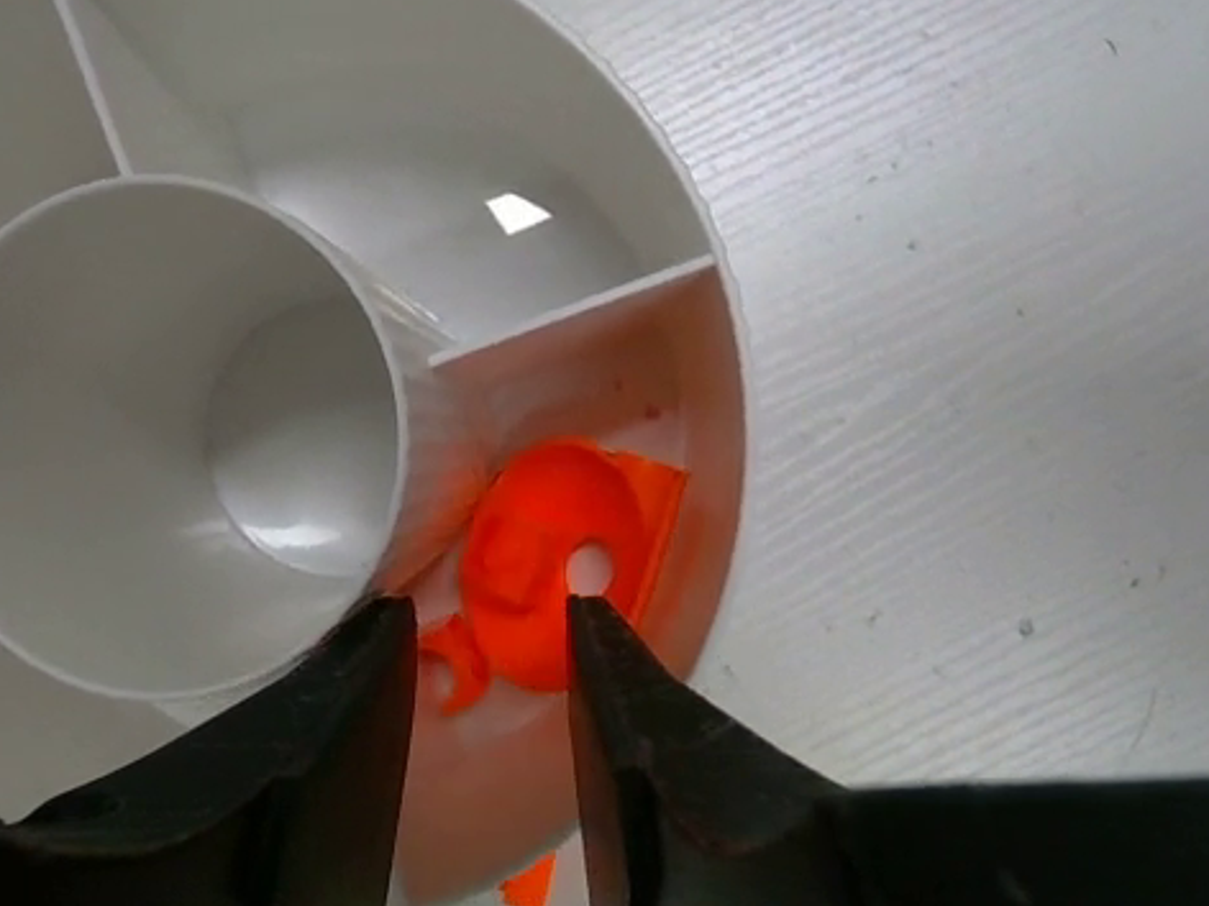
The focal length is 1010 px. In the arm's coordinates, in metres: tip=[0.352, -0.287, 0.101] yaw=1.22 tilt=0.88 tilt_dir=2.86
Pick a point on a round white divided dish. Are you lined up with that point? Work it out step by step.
Round white divided dish: pixel (193, 119)
Where the gripper would land if lowered vertically: (503, 593)
Offset right in the picture: about -0.054 m
Offset up in the picture: about 0.084 m
Picture right, in the arm's axes = (cos(yaw), sin(yaw)) = (cos(1.22), sin(1.22)) = (0.344, 0.939)
Picture up, in the arm's axes = (-sin(yaw), cos(yaw)) = (-0.939, 0.344)
Move = offset right * picture right + offset up * picture up = -0.054 * (0.344, 0.939) + 0.084 * (-0.939, 0.344) = (-0.097, -0.022) m
New position = tip + move = (0.352, -0.287) + (-0.097, -0.022) = (0.255, -0.309) m
Distance to move = sqrt((-0.097)^2 + (-0.022)^2) = 0.099 m
Lined up (within 0.02 m)? 0.099 >= 0.02, so no
